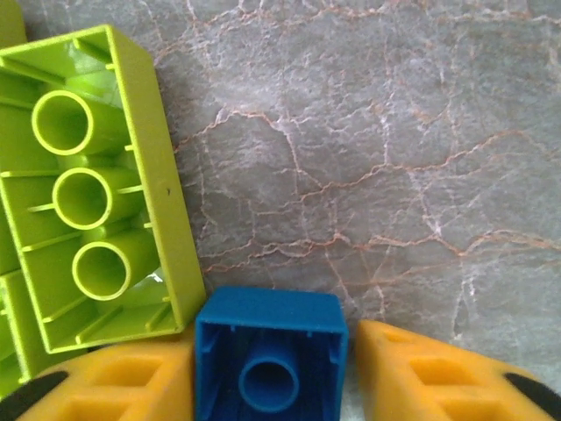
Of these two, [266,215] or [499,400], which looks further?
[266,215]

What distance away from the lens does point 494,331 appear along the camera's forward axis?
0.09 m

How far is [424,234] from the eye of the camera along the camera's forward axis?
0.296 feet

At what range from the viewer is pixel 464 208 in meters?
0.09

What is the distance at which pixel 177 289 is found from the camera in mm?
76

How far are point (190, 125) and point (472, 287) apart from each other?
87 mm

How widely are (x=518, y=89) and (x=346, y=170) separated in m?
0.05

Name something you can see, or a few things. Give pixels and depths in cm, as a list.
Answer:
- upside-down green lego [96, 193]: 8.4 cm
- small blue lego [268, 326]: 7.2 cm

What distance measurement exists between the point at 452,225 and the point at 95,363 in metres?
0.09

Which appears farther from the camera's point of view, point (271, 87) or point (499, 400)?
point (271, 87)

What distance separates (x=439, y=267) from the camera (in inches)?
3.59

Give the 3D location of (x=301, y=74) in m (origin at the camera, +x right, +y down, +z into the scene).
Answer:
(0.005, -0.034, 0.087)

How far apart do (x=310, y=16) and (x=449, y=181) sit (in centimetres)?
5.5

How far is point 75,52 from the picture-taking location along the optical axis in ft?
0.24

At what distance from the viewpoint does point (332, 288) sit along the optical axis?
93 mm

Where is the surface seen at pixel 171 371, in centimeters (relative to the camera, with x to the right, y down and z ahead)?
(-2.1, 3.1, 6.5)

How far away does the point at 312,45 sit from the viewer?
8.6cm
